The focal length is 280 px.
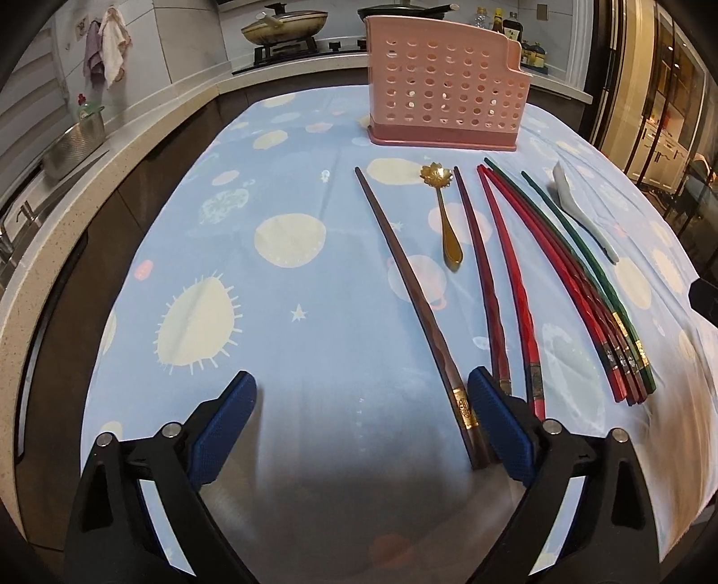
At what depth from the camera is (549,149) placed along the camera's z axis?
28.0cm

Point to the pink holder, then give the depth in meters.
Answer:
[444,85], 0.208 meters

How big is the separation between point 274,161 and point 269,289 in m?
0.167

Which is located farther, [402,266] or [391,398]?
[402,266]

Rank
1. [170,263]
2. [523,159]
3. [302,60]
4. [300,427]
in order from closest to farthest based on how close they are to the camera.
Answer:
[300,427]
[170,263]
[523,159]
[302,60]

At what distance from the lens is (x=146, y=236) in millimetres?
204

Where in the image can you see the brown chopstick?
(417, 310)

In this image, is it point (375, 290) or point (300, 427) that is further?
point (375, 290)

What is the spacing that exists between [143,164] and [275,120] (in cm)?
25.2

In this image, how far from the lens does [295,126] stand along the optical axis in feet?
1.031

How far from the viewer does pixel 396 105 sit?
0.759ft

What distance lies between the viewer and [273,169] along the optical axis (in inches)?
9.59

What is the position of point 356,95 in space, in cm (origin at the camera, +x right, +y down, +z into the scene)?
(-0.6, -32.6, 37.8)

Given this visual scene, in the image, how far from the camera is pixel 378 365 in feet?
0.422

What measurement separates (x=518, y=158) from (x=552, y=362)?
25.0 cm

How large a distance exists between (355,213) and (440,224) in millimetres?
62

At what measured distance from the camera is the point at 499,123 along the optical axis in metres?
0.246

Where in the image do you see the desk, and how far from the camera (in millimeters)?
(314, 314), 147 millimeters

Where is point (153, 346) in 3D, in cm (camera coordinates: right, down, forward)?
(-13.0, 3.5, 13.6)

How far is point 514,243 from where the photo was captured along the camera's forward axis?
0.172 meters
